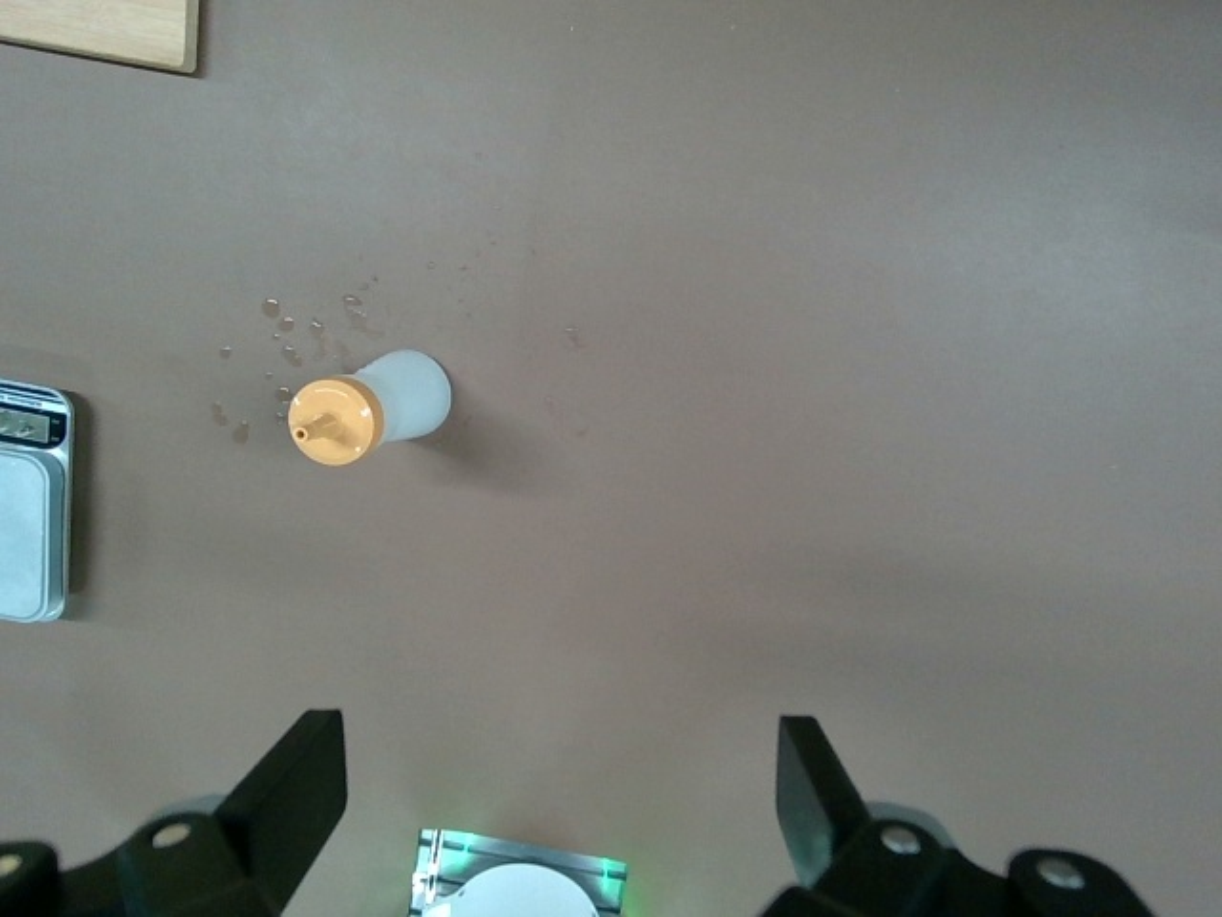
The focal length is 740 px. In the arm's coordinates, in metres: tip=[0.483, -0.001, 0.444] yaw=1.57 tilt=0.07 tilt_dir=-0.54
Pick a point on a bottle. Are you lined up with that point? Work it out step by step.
Bottle: pixel (396, 400)
Going straight down, the gripper lands at: (616, 438)
Error right in the image ≈ -0.142 m
Error up in the image ≈ 0.044 m
Image right, in the arm's axes = (cos(yaw), sin(yaw)) = (cos(1.57), sin(1.57)) = (0.001, 1.000)
Image up, in the arm's axes = (-sin(yaw), cos(yaw)) = (-1.000, 0.001)
Move = error right × image right + error up × image up = -0.142 × (0.001, 1.000) + 0.044 × (-1.000, 0.001) = (-0.044, -0.142) m
New position = tip + move = (0.483, -0.001) + (-0.044, -0.142) = (0.439, -0.143) m
Length of the move = √((-0.044)² + (-0.142)²) = 0.149 m
Lined up (within 0.02 m)? 0.149 ≥ 0.02, so no
